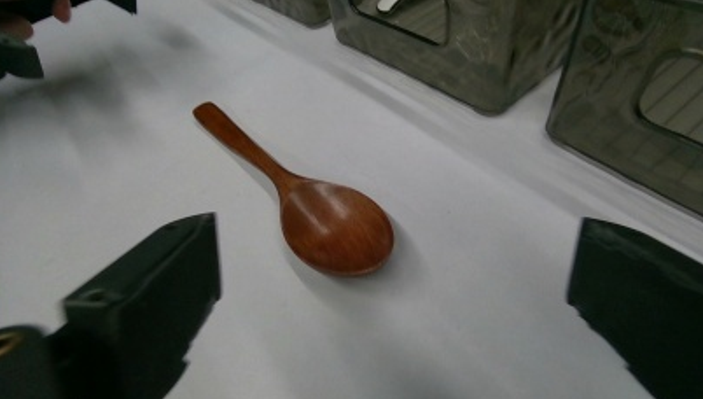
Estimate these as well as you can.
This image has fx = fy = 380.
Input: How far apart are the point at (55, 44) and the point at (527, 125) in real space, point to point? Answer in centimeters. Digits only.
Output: 46.3
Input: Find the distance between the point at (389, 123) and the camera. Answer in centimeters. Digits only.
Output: 22.2
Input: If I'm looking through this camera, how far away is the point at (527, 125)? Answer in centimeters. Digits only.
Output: 20.1
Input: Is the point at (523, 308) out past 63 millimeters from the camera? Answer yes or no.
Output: yes
